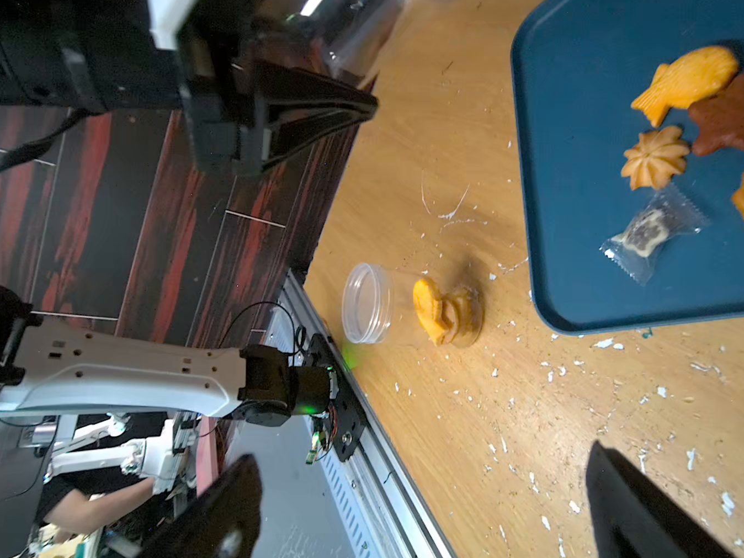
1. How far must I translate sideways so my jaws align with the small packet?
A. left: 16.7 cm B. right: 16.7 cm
B
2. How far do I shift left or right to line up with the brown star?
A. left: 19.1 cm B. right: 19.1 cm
B
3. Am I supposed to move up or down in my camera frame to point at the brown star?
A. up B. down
A
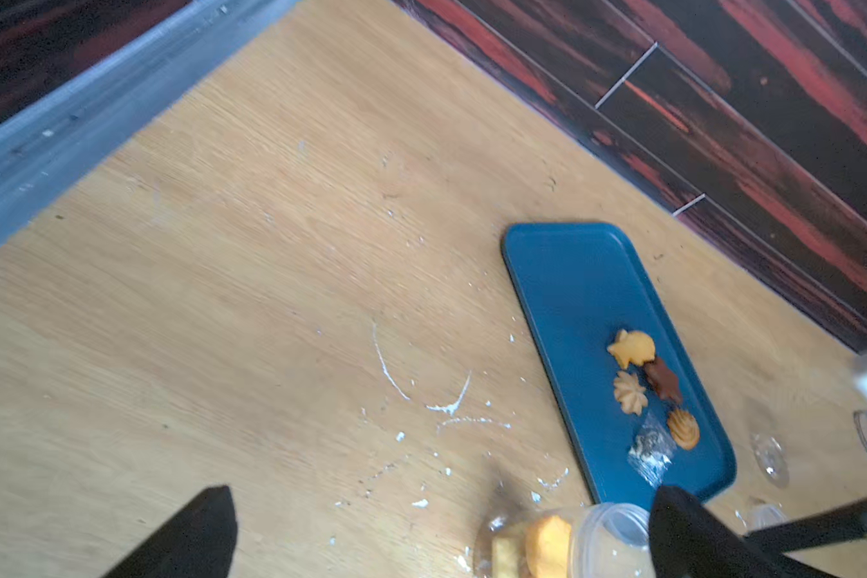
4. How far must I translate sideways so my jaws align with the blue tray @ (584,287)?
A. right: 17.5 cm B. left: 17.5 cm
A
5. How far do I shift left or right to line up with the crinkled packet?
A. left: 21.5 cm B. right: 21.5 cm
B
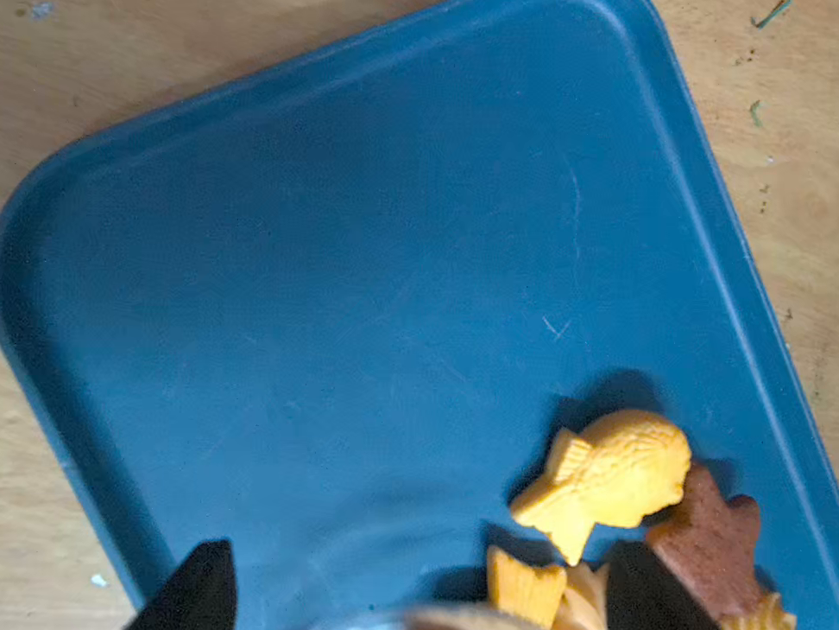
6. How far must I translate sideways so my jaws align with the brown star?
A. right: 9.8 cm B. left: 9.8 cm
A
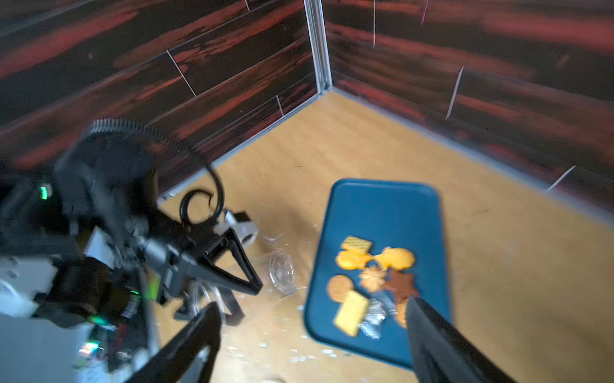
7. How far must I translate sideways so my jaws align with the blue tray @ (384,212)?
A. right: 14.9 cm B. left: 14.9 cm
A
